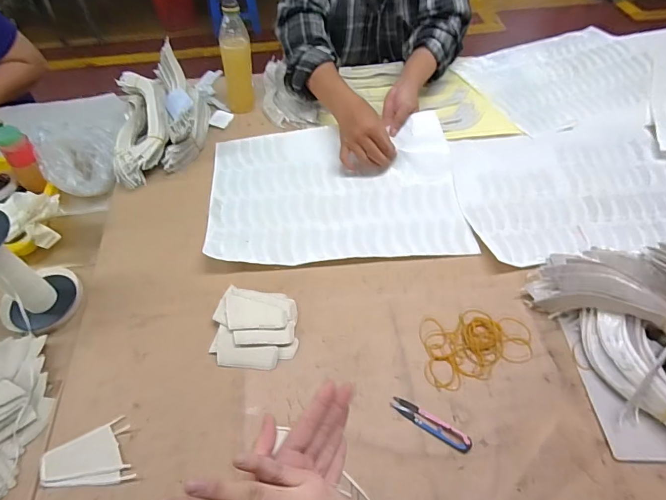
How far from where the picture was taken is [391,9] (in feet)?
2.89

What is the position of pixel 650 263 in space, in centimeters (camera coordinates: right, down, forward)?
(40.2, 1.8, 53.0)

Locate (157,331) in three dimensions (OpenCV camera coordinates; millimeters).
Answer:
(-249, 116, 547)

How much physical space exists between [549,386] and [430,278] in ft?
0.68

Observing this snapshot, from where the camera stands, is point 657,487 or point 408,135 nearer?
point 657,487

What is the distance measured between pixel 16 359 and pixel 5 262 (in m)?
0.14

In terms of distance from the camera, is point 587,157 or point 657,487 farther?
point 587,157

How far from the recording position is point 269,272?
612 mm

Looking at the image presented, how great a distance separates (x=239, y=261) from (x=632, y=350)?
1.735 ft

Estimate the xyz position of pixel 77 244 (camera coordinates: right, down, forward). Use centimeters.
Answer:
(-45.1, -1.0, 67.4)

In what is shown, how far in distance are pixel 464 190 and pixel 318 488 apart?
561 mm

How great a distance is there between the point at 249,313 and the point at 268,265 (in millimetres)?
94

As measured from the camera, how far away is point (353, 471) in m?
0.45

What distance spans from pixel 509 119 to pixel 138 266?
76.4 centimetres

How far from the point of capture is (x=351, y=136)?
0.69 meters

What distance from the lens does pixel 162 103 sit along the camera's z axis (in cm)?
77.4

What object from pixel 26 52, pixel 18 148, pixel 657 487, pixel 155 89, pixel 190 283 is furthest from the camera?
pixel 26 52

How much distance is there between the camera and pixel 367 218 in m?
0.68

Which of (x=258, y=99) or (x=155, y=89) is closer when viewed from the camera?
(x=155, y=89)

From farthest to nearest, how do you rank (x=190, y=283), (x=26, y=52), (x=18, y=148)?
(x=26, y=52) → (x=18, y=148) → (x=190, y=283)

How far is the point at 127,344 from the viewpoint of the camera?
0.53m

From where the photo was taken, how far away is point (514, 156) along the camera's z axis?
2.543 feet

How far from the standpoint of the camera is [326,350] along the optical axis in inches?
21.37
